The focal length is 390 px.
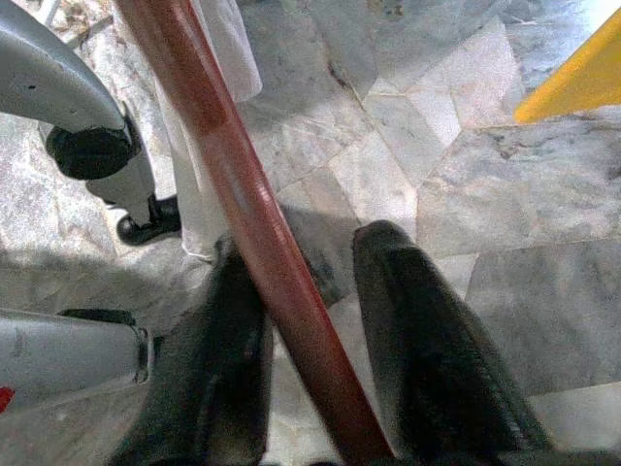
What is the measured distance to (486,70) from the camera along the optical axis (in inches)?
38.12

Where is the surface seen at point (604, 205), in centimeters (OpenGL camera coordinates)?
(68.2, 5.5, -89.8)

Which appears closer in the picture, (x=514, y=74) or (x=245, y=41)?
(x=245, y=41)

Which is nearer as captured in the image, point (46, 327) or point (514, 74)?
point (46, 327)

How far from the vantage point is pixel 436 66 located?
95.7cm

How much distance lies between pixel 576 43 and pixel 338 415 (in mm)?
1282

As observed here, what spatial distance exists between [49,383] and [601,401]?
3.115 ft

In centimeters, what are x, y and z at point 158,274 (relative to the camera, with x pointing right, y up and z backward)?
(-29.8, -8.8, -76.2)

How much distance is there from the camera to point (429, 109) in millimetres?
924

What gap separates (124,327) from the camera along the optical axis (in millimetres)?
424

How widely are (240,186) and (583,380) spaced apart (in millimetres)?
971

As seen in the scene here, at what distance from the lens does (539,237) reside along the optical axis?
0.86 m

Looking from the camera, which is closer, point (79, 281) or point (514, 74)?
point (79, 281)

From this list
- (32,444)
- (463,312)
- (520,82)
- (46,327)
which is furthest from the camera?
(520,82)

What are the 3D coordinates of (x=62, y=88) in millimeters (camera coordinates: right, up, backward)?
(-232, 131, -362)

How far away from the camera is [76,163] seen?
43.5 centimetres

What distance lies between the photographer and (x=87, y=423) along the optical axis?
2.262ft

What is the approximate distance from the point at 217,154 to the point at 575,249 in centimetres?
100.0

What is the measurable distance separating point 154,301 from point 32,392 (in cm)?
47.2

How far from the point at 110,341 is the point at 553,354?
0.82 m

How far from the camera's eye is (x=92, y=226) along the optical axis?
0.77m

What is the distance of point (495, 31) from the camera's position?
1.00 meters

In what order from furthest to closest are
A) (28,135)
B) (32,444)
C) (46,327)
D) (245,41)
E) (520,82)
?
(520,82) > (28,135) > (32,444) > (46,327) > (245,41)
